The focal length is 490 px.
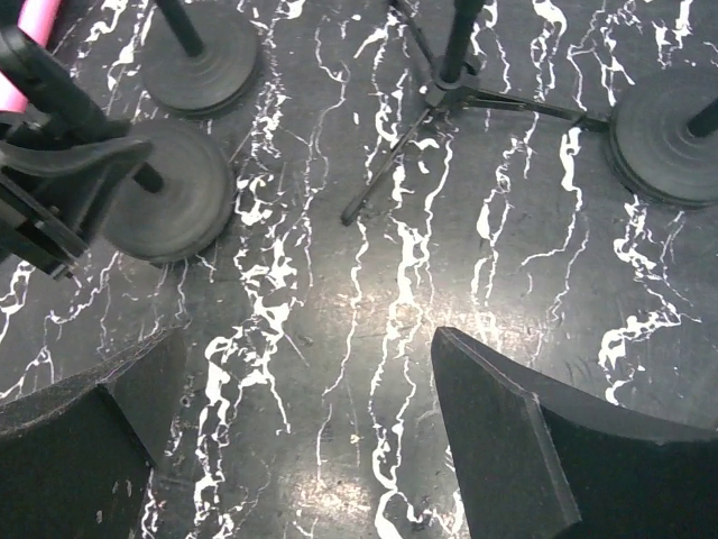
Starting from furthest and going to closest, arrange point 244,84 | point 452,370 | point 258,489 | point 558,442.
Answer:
point 244,84
point 258,489
point 452,370
point 558,442

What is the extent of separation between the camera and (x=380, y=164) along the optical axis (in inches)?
15.60

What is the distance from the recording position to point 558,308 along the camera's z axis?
0.368 m

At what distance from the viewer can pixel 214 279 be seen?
0.382m

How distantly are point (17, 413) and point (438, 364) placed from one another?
106 millimetres

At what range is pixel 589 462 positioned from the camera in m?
0.068

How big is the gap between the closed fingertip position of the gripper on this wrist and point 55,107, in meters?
0.200

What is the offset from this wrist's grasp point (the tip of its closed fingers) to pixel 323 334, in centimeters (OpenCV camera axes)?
(-1.2, 2.9, 22.2)

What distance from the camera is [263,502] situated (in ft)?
1.142

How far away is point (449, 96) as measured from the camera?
361 millimetres

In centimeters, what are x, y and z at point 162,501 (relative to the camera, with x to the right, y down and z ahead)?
(-14.8, 17.5, 35.0)

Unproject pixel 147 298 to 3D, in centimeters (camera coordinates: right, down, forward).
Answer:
(-17.2, 2.3, 38.1)

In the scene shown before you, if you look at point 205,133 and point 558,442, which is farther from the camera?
point 205,133

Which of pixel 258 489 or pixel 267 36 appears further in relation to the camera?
pixel 267 36

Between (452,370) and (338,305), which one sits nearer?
(452,370)

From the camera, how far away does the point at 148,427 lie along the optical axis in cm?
11.2

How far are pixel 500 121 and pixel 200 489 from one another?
14.44 inches

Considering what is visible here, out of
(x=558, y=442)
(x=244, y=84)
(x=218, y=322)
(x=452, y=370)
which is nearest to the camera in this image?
(x=558, y=442)

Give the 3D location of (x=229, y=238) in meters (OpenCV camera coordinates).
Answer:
(-0.106, -0.025, 0.389)

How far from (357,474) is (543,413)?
0.969 ft

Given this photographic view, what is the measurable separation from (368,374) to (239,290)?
0.393 ft

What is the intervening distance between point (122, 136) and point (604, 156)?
1.150ft

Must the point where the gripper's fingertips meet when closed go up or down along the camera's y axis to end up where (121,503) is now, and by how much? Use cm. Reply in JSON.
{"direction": "down", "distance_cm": 2.8}

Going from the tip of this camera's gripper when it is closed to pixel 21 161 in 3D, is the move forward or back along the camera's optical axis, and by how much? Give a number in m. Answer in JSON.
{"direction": "forward", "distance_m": 0.058}

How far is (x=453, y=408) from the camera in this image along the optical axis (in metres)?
0.129

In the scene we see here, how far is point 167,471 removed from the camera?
35.4cm

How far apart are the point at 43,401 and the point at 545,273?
1.149 ft
